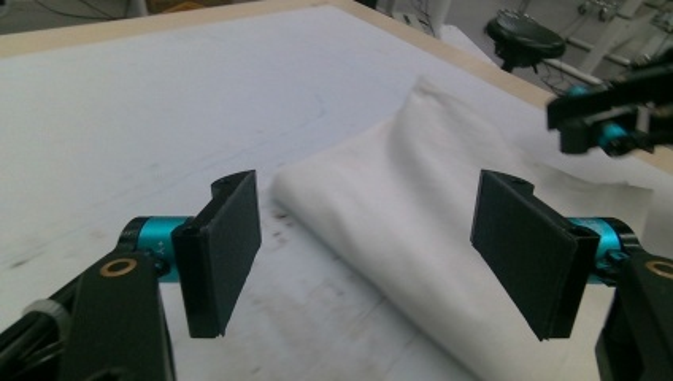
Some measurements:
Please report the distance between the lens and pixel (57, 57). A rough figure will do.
29cm
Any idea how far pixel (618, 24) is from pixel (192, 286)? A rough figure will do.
323cm
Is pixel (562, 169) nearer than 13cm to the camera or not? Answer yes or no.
No
